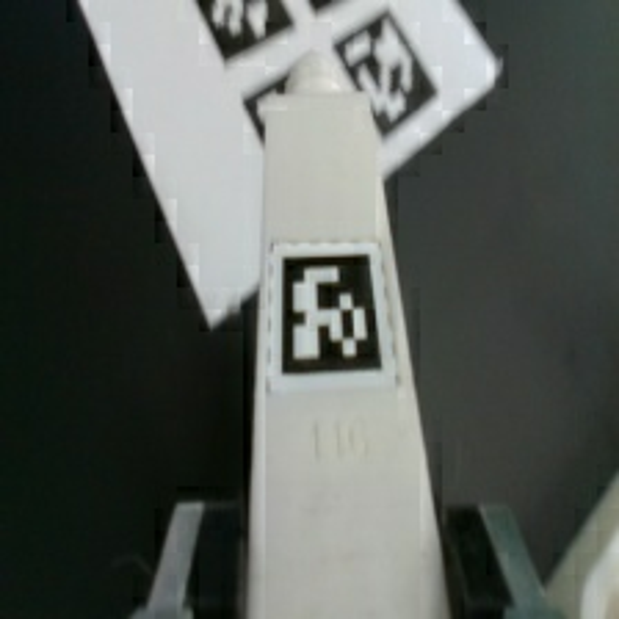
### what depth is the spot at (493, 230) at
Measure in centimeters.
About 23.5 cm

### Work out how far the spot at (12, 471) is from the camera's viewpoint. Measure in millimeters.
About 150 mm

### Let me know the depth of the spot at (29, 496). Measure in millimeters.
About 149 mm

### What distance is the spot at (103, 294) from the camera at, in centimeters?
About 17.6 cm

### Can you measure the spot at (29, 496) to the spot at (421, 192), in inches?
About 7.4 in

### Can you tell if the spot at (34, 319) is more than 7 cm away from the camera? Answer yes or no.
Yes

